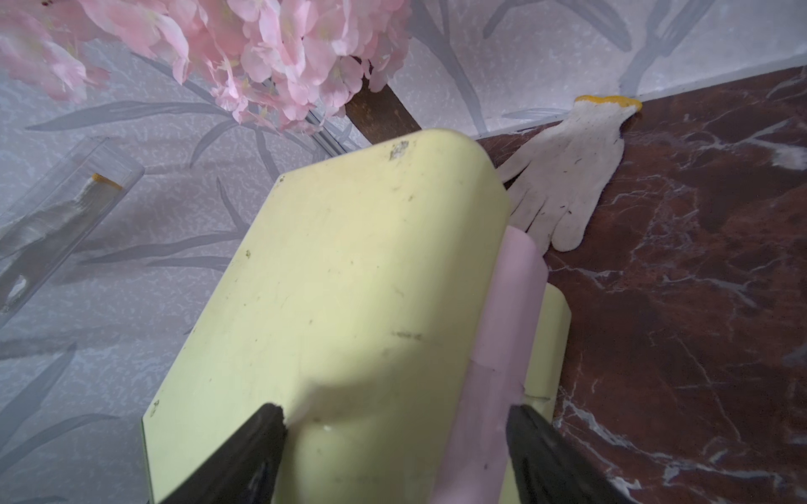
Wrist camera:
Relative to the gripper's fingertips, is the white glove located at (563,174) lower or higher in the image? higher
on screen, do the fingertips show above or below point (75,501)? above
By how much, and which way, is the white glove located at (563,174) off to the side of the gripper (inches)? right by 8.0 in
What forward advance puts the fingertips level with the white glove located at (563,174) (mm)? approx. 288 mm
